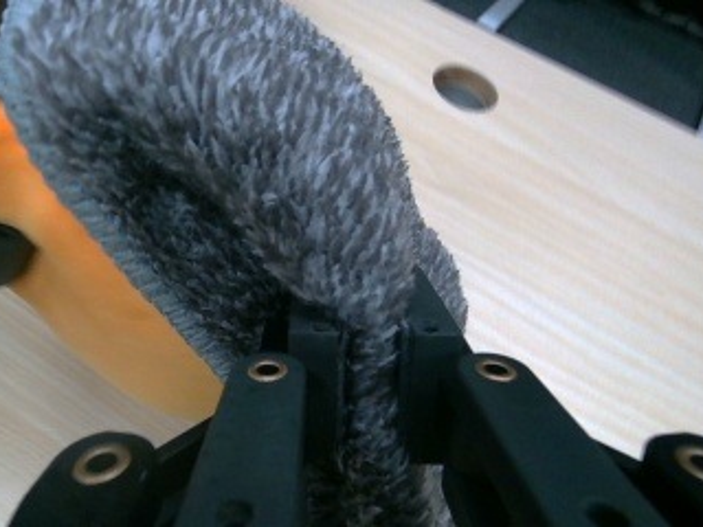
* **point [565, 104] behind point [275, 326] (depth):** 0.288 metres
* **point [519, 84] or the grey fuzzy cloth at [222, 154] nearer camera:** the grey fuzzy cloth at [222, 154]
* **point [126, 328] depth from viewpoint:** 0.122 metres
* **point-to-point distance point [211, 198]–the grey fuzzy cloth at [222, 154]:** 0.011 metres
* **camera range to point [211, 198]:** 0.079 metres
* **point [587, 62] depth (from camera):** 1.681 metres
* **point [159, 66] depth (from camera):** 0.069 metres
